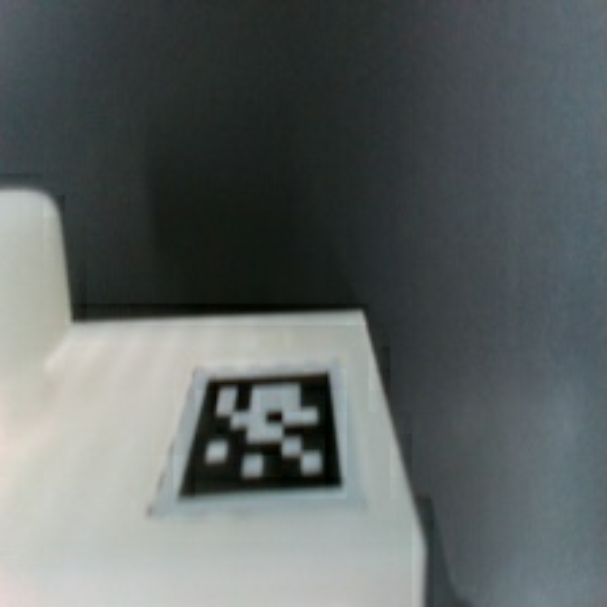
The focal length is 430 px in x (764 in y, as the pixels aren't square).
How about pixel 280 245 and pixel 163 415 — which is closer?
pixel 163 415

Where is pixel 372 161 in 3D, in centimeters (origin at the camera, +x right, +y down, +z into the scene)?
(1.2, -1.4, 8.0)

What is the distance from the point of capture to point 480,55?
77mm

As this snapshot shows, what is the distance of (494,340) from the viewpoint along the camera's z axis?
0.086 m

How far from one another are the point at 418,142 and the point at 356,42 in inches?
0.61

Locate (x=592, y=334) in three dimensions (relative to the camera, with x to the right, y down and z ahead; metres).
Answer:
(0.057, 0.004, 0.086)

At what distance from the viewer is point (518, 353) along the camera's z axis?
87 mm

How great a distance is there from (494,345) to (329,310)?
0.110 feet

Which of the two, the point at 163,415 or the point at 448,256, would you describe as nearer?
the point at 163,415

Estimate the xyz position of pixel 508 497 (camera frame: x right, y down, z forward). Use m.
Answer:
(0.043, 0.024, 0.092)

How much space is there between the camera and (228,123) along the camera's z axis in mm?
79

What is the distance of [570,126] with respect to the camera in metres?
0.079

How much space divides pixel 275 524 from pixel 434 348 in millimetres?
49

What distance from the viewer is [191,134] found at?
3.11 inches

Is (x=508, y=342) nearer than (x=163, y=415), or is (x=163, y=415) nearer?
(x=163, y=415)

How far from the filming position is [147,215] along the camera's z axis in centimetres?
8.1

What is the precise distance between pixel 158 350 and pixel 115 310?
0.015 meters

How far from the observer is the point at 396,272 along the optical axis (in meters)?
0.084

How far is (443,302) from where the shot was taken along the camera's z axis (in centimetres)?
8.5

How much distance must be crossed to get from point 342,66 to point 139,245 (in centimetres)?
4.3

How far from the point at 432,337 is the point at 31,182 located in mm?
79
